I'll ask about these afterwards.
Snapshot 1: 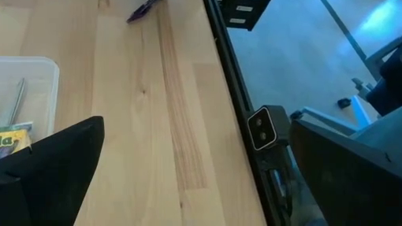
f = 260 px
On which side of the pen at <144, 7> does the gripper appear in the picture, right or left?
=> Right
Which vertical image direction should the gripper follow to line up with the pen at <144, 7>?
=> Up
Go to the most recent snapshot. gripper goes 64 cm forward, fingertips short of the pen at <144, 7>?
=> No
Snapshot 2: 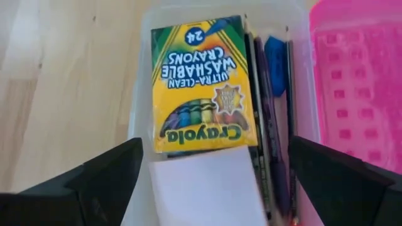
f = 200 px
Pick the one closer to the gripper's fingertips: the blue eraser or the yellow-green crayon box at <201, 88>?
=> The yellow-green crayon box
